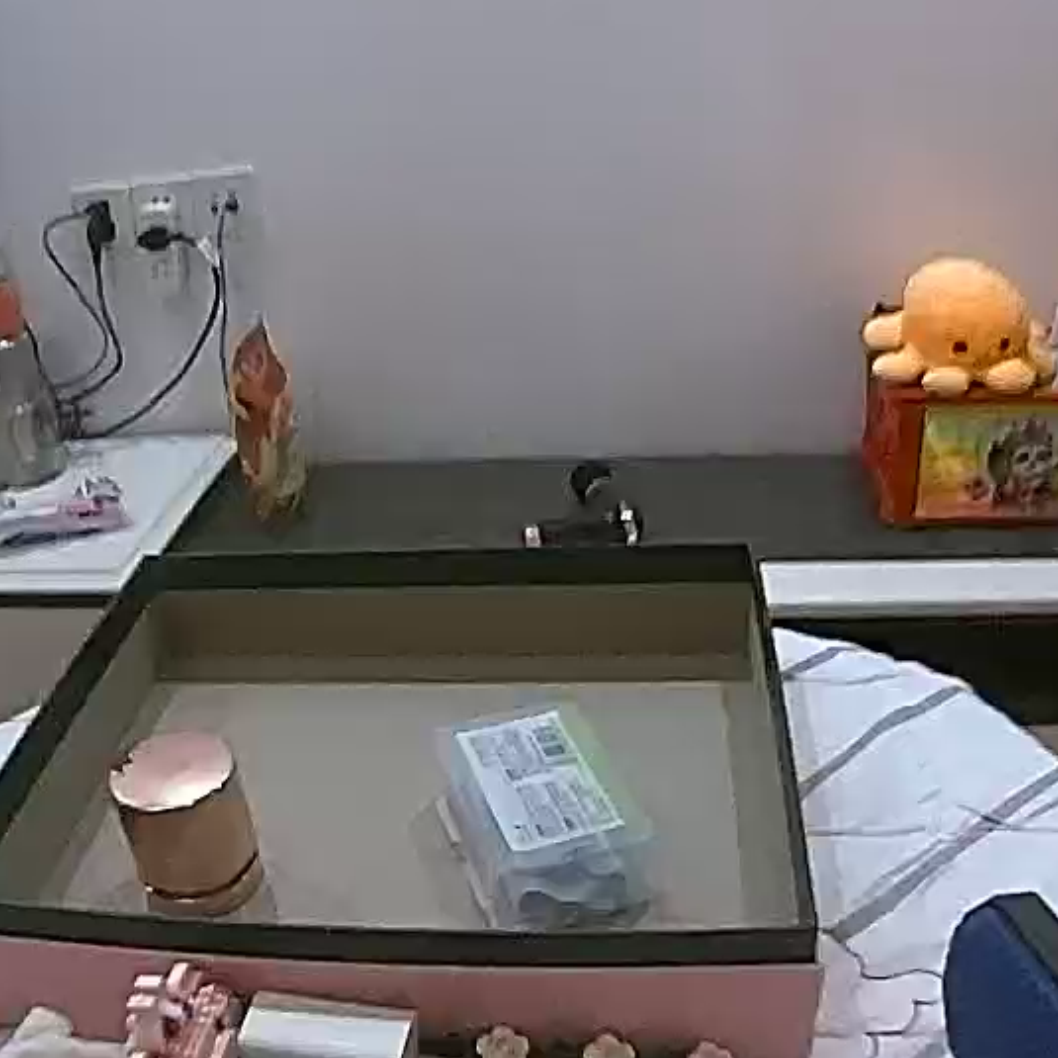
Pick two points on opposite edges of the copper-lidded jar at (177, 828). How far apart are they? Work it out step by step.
Real span ~ 4.3 cm
Opposite edges: (131, 844), (247, 805)
Apparent span = sqrt((247 - 131)**2 + (844 - 805)**2) = 122 px
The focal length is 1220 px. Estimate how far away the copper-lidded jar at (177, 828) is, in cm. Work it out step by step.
Distance = focal length * real span / apparent span = 1220 * 4.3 / 122 = 43.0 cm
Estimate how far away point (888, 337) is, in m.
1.26
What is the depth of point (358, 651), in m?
0.56
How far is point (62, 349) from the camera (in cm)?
157.1
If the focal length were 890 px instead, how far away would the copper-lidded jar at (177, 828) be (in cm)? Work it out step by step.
Distance = focal length * real span / apparent span = 890 * 4.3 / 122 = 31.4 cm
